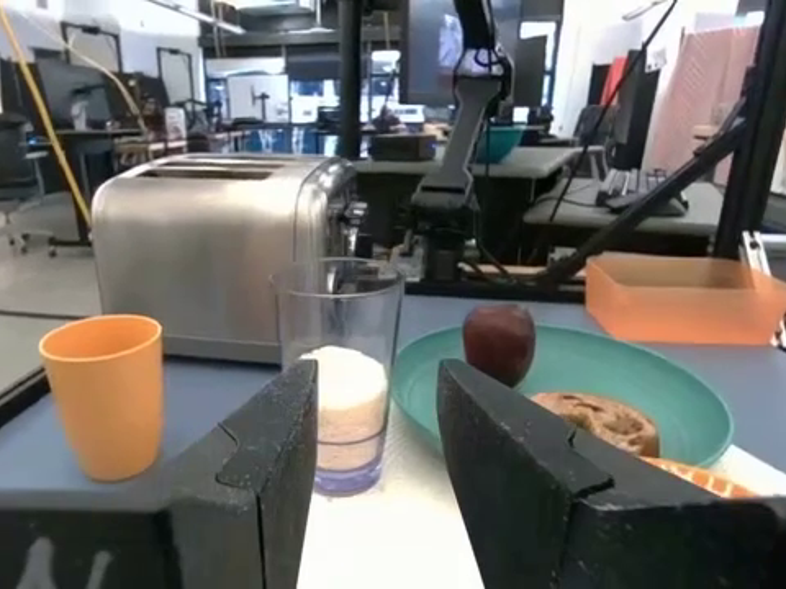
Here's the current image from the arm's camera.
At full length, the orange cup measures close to 12.1 centimetres.
